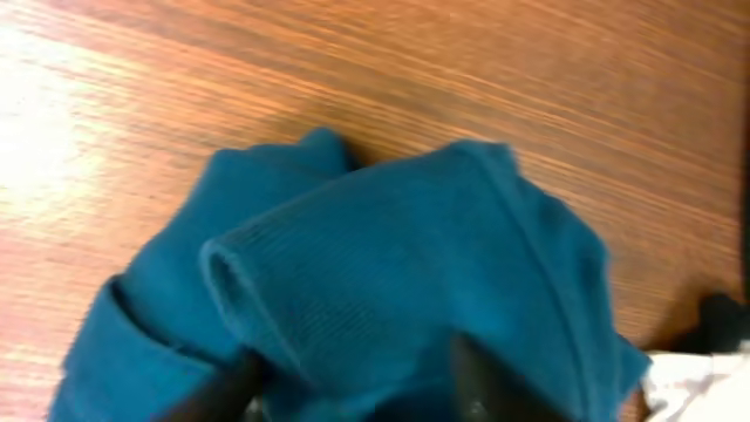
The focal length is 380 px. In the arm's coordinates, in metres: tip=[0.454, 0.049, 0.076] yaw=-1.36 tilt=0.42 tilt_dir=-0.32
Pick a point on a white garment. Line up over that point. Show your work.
White garment: at (696, 385)
Spot straight below the gripper: (332, 272)
Offset right in the image ~ 0.192 m
Offset up in the image ~ -0.066 m
Image right, in the arm's axes = (cos(yaw), sin(yaw)) = (cos(-1.36), sin(-1.36)) = (0.209, -0.978)
Image up, in the arm's axes = (-sin(yaw), cos(yaw)) = (0.978, 0.209)
Move = offset right * image right + offset up * image up = 0.192 * (0.209, -0.978) + (-0.066) * (0.978, 0.209) = (-0.024, -0.202) m
Goal = tip + move = (0.454, 0.049) + (-0.024, -0.202) = (0.430, -0.153) m
Distance to move = sqrt((-0.024)**2 + (-0.202)**2) = 0.203 m
Lined up already (within 0.02 m)? 0.203 >= 0.02, so no
